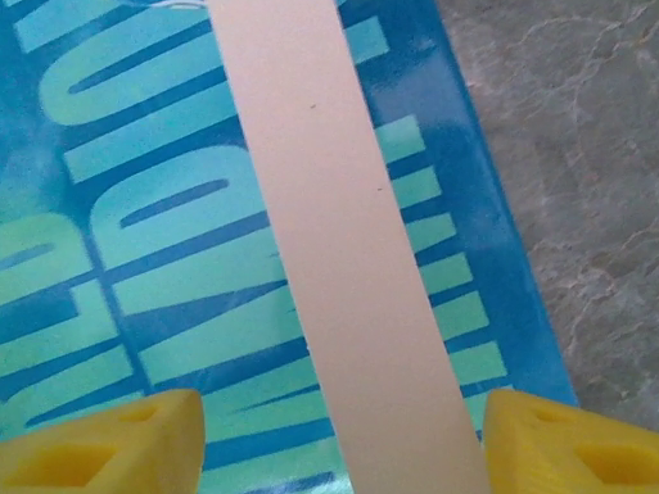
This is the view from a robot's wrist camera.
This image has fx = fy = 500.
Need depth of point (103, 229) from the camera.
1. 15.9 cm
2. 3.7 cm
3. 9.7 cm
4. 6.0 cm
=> 1
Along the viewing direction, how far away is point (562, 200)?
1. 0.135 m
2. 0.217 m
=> 1
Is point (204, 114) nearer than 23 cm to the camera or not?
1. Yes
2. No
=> 1
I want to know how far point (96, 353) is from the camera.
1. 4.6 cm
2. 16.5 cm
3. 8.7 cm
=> 2
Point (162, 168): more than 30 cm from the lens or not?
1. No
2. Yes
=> 1
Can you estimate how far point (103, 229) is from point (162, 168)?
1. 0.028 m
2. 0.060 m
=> 1
